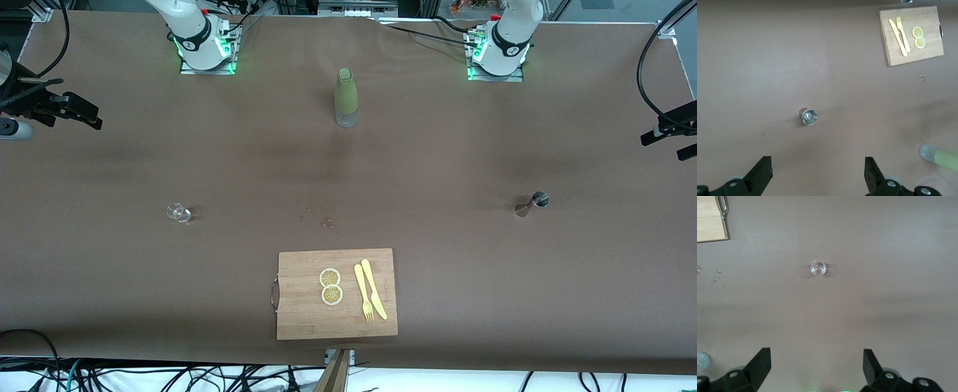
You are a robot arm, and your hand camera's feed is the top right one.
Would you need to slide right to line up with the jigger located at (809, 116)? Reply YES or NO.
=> NO
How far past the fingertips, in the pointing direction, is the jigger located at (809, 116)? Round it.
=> 0.32 meters
